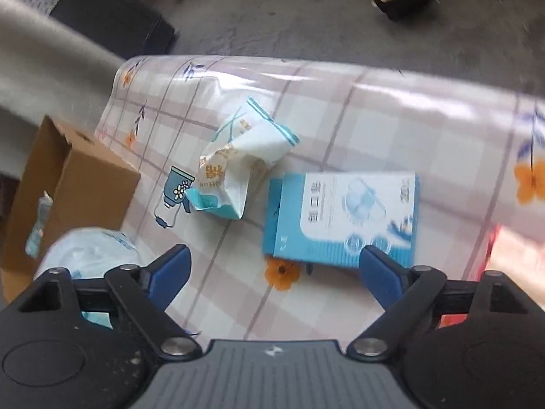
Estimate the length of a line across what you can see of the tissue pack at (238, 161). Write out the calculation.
Real size ≈ 11.1 cm
Edges: (202, 210), (272, 117)
Size in the image = √((272 − 202)² + (210 − 117)²) = 116 px
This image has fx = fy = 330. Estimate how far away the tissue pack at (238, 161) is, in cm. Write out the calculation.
Distance = focal length × real size / size in the image = 330 × 11.1 / 116 = 31.6 cm
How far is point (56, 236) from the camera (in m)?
0.370
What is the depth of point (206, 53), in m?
1.158
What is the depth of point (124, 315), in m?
0.070
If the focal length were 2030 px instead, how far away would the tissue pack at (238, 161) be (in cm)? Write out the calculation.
Distance = focal length × real size / size in the image = 2030 × 11.1 / 116 = 194.2 cm
